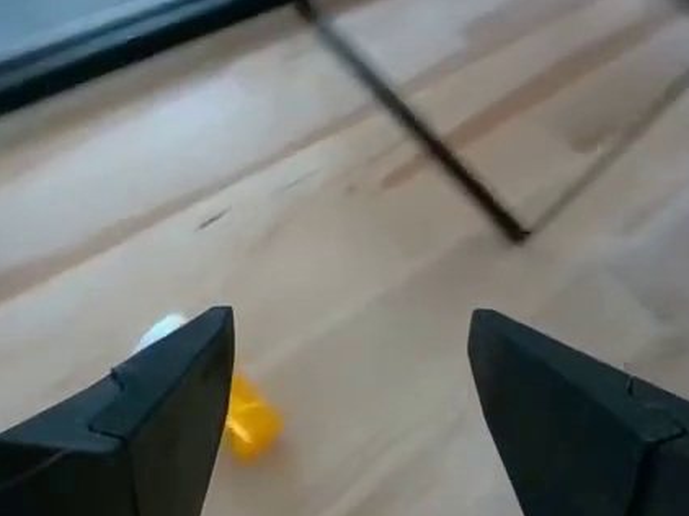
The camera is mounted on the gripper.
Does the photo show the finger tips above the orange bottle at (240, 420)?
yes

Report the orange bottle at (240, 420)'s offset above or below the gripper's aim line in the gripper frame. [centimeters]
8.0 down

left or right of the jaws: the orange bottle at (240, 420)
left

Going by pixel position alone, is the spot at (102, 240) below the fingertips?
no

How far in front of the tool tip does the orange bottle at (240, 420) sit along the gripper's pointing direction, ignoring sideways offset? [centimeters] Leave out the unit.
7.3

